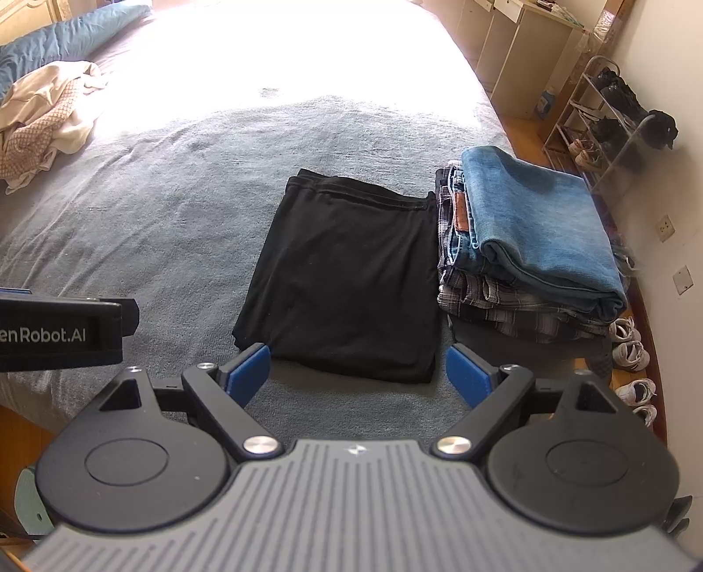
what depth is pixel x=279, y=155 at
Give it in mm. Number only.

536

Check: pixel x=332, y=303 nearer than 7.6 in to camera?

No.

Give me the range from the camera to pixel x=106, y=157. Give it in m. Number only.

0.530

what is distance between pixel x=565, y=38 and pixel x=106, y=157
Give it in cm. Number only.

181.3

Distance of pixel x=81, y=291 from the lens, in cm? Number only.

39.0

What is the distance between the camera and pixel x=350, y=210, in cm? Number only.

46.4

